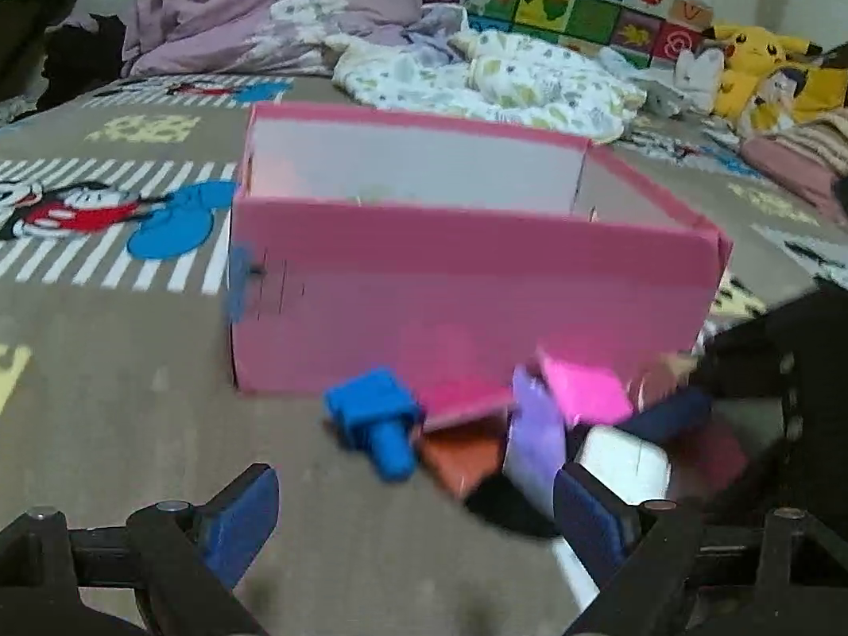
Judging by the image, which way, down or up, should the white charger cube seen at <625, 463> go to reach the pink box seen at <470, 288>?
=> Up
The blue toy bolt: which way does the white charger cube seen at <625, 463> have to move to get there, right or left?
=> Left
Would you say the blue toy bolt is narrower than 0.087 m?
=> Yes
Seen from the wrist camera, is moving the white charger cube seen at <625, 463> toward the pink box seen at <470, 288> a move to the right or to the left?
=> Left
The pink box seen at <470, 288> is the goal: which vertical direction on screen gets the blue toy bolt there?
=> Up
